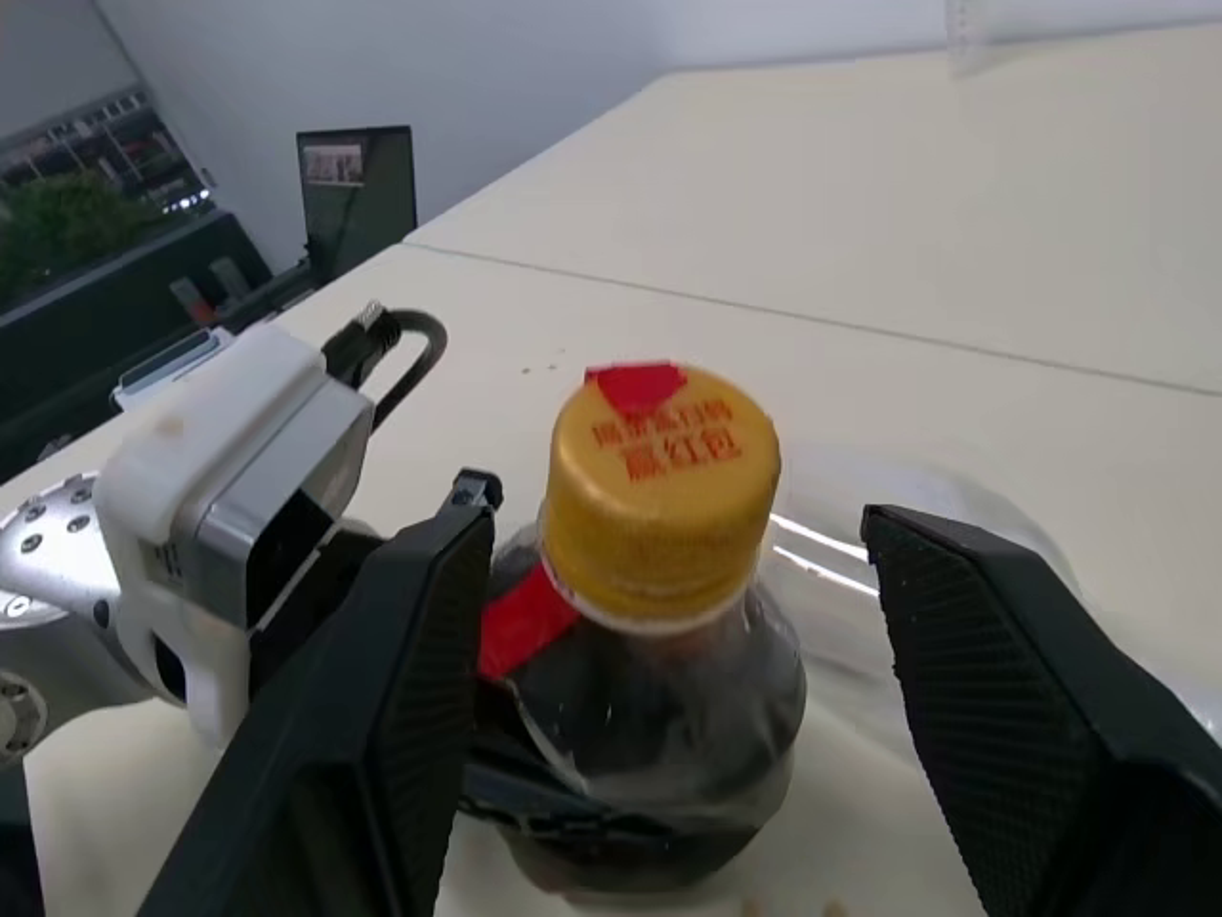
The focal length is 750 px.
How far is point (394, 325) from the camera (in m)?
0.176
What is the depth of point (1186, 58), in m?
0.444
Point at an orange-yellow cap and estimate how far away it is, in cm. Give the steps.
Location: (663, 472)
Endpoints: (642, 630), (678, 367)
Size in pixels = √((678 − 642)² + (630 − 367)²) = 265 px
True size ≈ 3.5 cm
Distance from the camera = focal length × true size / size in pixels = 750 × 3.5 / 265 = 9.9 cm
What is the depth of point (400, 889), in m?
0.066
